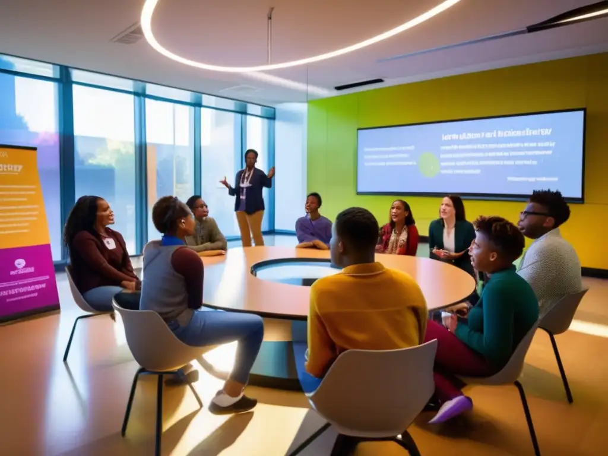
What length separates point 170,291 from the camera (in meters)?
2.25

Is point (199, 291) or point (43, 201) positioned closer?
point (199, 291)

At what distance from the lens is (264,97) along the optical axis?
31.0 feet

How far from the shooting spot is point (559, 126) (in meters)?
6.49

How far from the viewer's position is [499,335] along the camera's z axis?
6.57ft

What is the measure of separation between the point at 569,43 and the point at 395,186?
3468 mm

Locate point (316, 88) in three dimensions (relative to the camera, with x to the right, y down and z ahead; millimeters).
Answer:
(232, -2653, 8570)

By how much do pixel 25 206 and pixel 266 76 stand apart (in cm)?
439

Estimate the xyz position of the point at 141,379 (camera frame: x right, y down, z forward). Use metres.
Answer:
(-1.11, 1.04, 3.08)

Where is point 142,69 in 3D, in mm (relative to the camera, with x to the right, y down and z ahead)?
(-2514, -2467, 6988)

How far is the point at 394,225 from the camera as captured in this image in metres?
4.48

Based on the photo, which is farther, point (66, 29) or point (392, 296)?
point (66, 29)

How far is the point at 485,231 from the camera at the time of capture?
219 centimetres

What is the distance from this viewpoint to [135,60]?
652 centimetres

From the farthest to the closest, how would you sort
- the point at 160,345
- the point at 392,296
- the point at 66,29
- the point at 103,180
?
1. the point at 103,180
2. the point at 66,29
3. the point at 160,345
4. the point at 392,296

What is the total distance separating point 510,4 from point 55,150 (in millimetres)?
6591

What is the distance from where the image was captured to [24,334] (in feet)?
12.9

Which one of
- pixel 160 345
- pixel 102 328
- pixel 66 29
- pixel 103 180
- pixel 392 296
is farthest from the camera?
pixel 103 180

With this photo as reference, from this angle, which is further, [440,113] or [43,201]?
[440,113]

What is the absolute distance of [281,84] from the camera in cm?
814

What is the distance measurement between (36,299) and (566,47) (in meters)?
7.19

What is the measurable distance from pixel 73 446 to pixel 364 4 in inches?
171

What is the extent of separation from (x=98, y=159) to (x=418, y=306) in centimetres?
738
